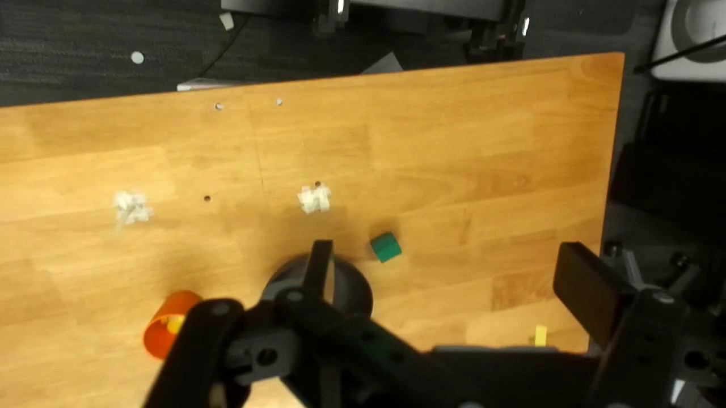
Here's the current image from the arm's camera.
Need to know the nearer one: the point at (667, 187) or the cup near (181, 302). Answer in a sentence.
Pretty sure it's the cup near (181, 302).
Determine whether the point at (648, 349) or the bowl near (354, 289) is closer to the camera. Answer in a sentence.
The closer one is the point at (648, 349).
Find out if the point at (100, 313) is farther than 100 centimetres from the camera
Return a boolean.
false
